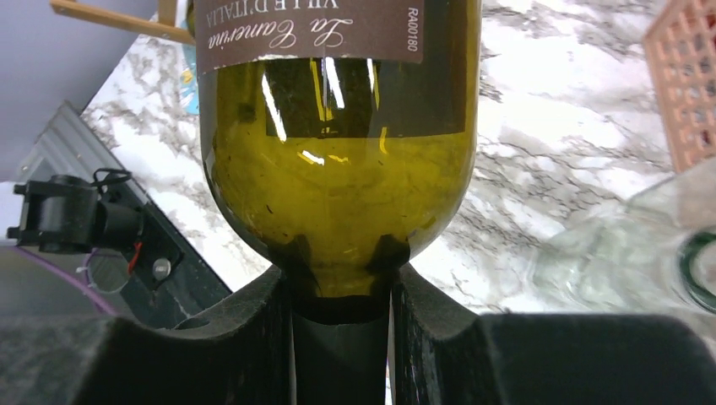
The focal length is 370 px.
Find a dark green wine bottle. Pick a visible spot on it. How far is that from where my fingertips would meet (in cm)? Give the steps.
Where the fingertips would meet: pixel (347, 251), depth ≈ 14.9 cm
Dark green wine bottle: pixel (339, 134), depth ≈ 8.4 cm
Forward = object depth − fingertip depth = 8.4 − 14.9 = -6.5 cm
Right of the fingertips ≈ 0.0 cm
Down from the fingertips ≈ -3.5 cm
Distance = √(forward² + right² + down²) = √((-6.5)² + 0.0² + (-3.5)²) = 7.4 cm
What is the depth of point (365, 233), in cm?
9.2
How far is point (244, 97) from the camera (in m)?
0.086
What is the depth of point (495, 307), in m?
0.367
